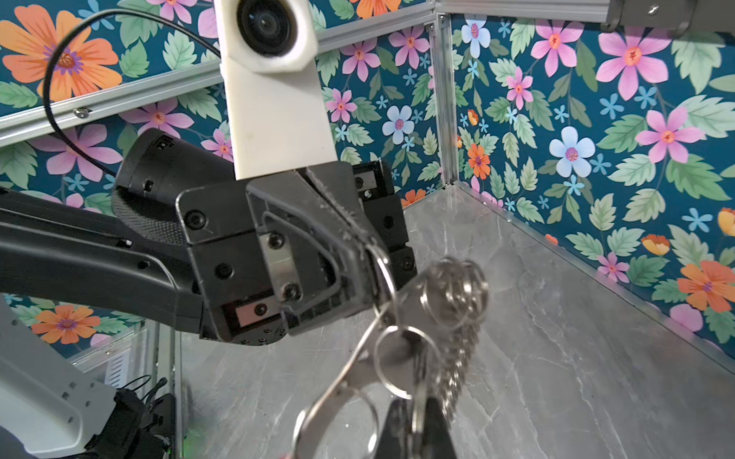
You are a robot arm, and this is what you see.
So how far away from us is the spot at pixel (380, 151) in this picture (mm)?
792 mm.
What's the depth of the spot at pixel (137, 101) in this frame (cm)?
54.5 cm.
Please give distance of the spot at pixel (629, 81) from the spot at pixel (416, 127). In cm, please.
47.4 cm.
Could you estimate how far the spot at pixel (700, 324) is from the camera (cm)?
40.6 cm.
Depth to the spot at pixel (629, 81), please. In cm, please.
39.0 cm.
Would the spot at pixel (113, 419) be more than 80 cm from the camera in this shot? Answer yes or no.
No.
